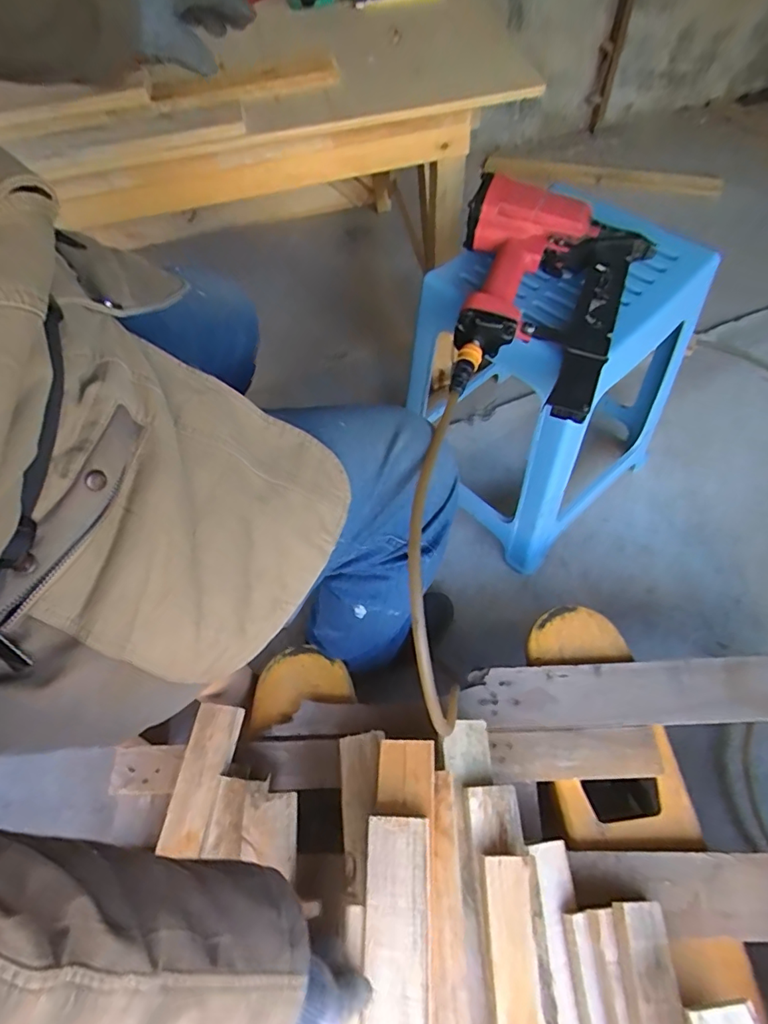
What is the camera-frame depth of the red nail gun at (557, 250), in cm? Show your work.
Opposite edges: (532, 185), (461, 394)
True span across the line of sight: about 28.7 cm
Span in the image = sqrt((532 - 461)^2 + (394 - 185)^2) = 221 px
Focal length: about 510 px
Distance from the camera = focal length * true span / span in the image = 510 * 28.7 / 221 = 66.2 cm
